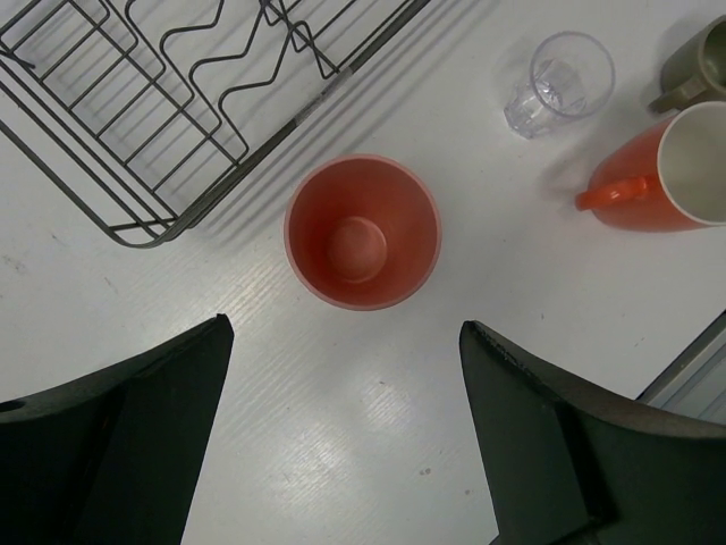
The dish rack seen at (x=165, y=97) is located 311 mm from the end effector's fingertips.
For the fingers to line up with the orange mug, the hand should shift 199 mm to the right.
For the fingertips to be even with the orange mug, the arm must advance 148 mm.
